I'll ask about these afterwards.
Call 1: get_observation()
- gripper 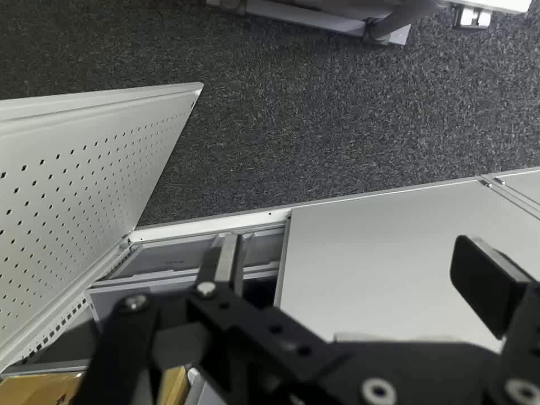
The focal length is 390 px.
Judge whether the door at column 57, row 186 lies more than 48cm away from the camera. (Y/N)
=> Y
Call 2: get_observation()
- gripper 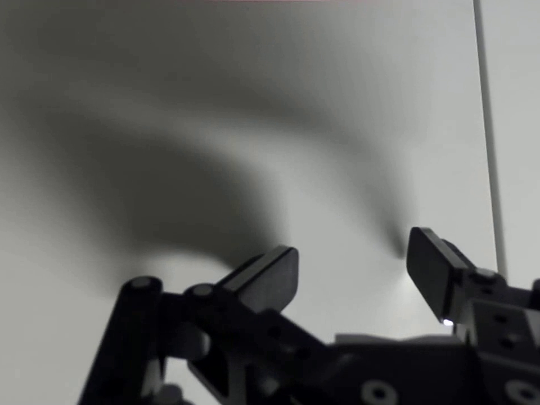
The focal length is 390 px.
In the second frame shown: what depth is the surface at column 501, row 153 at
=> ~20.5cm
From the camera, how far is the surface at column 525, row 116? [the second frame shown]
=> ~21.1cm
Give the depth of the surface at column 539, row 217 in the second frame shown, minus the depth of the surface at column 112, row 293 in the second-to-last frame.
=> -94.4cm
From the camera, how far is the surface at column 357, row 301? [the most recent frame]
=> ~18.4cm
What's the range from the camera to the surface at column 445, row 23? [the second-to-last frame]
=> ~112.9cm
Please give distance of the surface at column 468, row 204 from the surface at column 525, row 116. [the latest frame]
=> ~6.3cm
